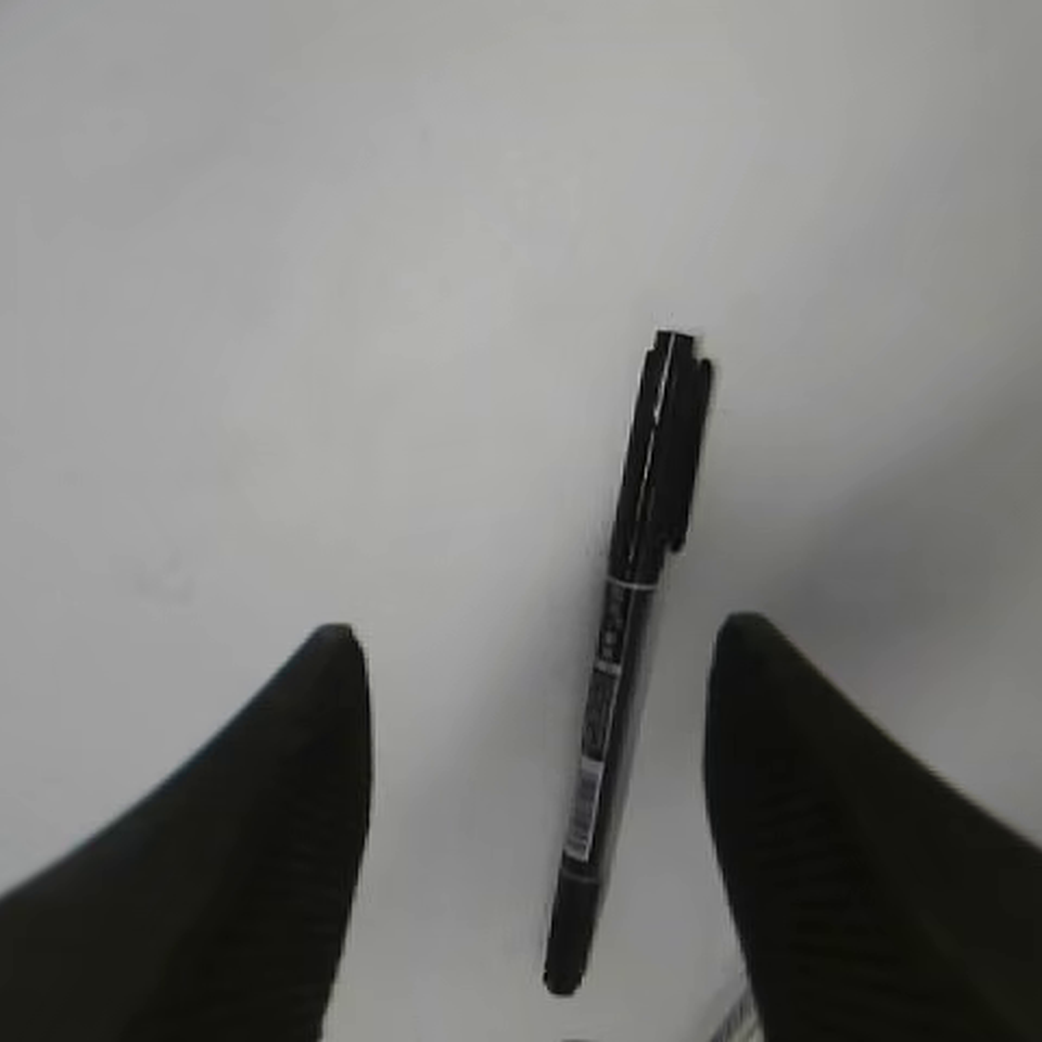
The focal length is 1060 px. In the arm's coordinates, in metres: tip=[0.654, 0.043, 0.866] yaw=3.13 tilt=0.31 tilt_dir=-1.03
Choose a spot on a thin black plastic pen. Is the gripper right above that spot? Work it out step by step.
Thin black plastic pen: pixel (630, 652)
Going straight down, the gripper lands at: (608, 540)
Error right in the image: about 0.004 m
Error up in the image: about -0.022 m
Image right, in the arm's axes = (cos(yaw), sin(yaw)) = (cos(3.13), sin(3.13)) = (-1.000, 0.012)
Image up, in the arm's axes = (-sin(yaw), cos(yaw)) = (-0.012, -1.000)
Move = error right * image right + error up * image up = 0.004 * (-1.000, 0.012) + (-0.022) * (-0.012, -1.000) = (-0.004, 0.022) m
Target = tip + move = (0.654, 0.043) + (-0.004, 0.022) = (0.650, 0.065) m
Distance to move = sqrt((-0.004)^2 + 0.022^2) = 0.022 m
Lined up (within 0.02 m)? 0.022 >= 0.02, so no
